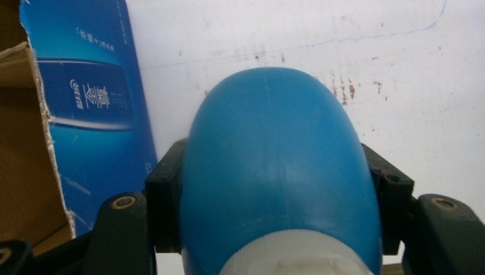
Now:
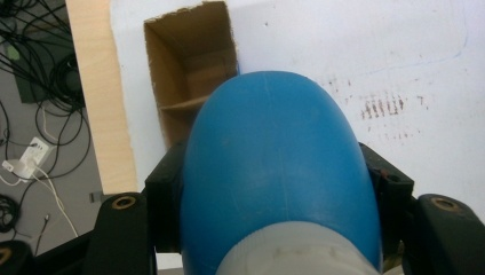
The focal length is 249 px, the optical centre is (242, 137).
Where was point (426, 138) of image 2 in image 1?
[381, 139]
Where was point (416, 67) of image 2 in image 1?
[376, 40]
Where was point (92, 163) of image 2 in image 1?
hidden
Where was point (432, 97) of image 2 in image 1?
[394, 84]
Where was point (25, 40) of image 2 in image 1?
out of view
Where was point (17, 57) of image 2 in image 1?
out of view
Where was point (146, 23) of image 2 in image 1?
out of view
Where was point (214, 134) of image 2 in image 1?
on the gripper
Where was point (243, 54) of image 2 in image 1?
[134, 9]
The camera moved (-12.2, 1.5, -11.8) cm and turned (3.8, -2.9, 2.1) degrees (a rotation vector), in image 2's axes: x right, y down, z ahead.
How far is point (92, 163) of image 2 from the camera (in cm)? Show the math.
In image 1: hidden, so can't triangulate
Depth: about 116.9 cm
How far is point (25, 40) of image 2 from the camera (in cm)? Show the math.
In image 1: out of view, so can't triangulate
Depth: about 109.7 cm
